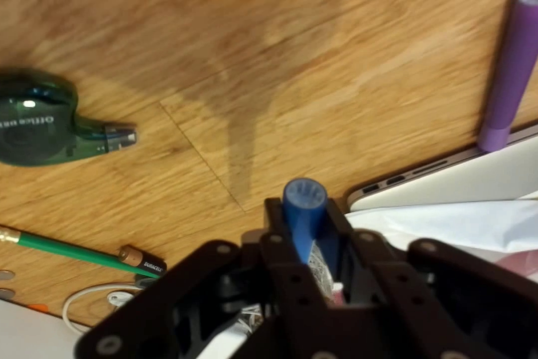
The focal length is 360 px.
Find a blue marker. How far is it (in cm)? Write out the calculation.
Position in the image: (305, 192)
Endpoints: (285, 215), (319, 223)
Span in the image = sqrt((319 - 285)**2 + (223 - 215)**2) = 35 px
True span ~ 1.6 cm
Depth = focal length * true span / span in the image = 360 * 1.6 / 35 = 16.5 cm
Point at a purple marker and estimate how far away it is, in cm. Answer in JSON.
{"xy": [529, 21], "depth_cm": 18.4}
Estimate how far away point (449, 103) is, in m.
0.241
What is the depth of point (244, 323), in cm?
46.3
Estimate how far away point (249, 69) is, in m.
0.199
